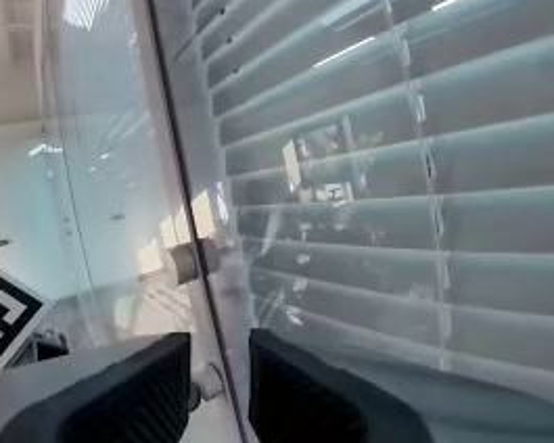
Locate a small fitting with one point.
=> column 210, row 379
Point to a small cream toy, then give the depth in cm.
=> Not in the image.
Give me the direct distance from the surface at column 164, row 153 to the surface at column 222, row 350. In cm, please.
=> 16.8
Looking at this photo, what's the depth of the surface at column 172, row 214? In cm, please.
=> 24.2
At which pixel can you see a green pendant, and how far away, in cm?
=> Not in the image.
